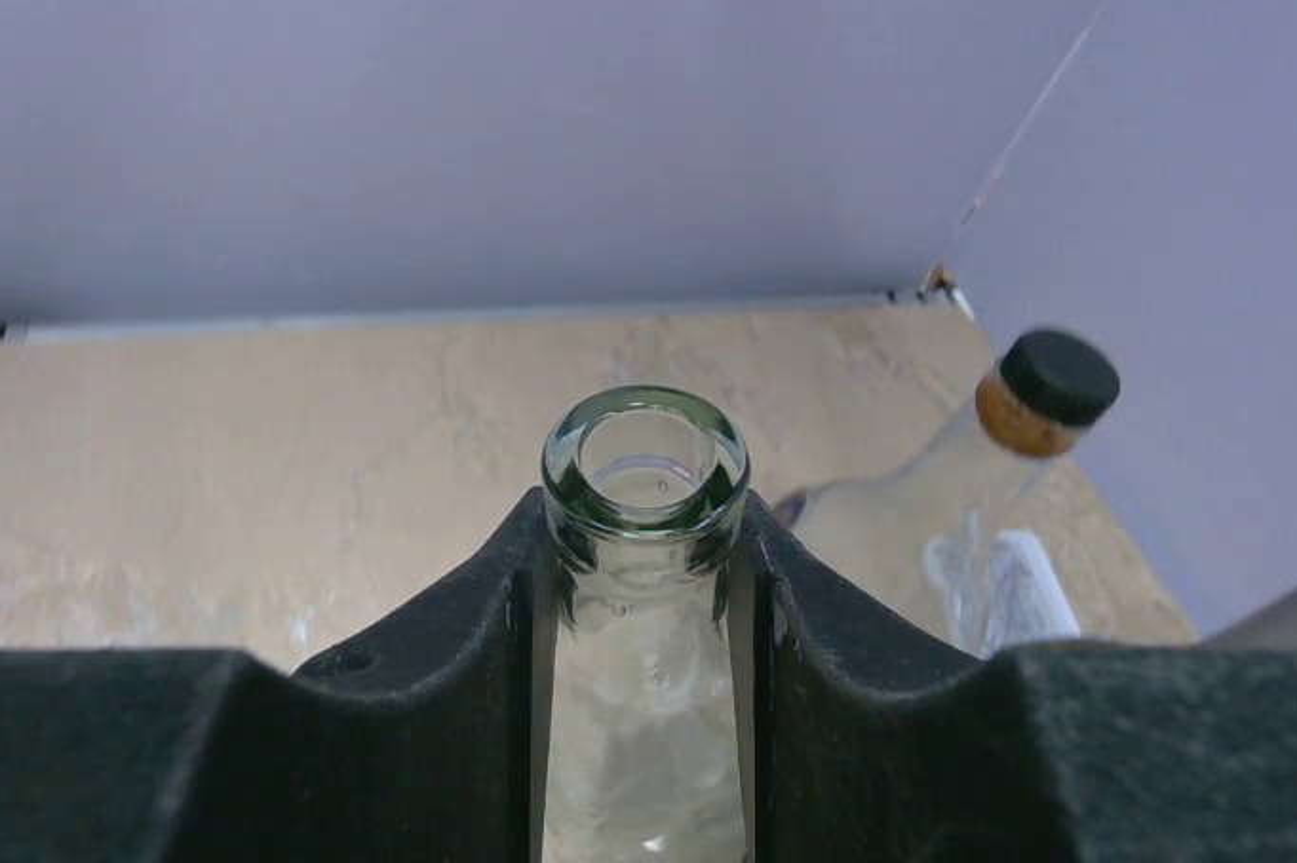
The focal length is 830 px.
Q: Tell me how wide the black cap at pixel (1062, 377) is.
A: 2.7 centimeters.
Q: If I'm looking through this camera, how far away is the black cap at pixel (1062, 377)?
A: 20.5 centimeters.
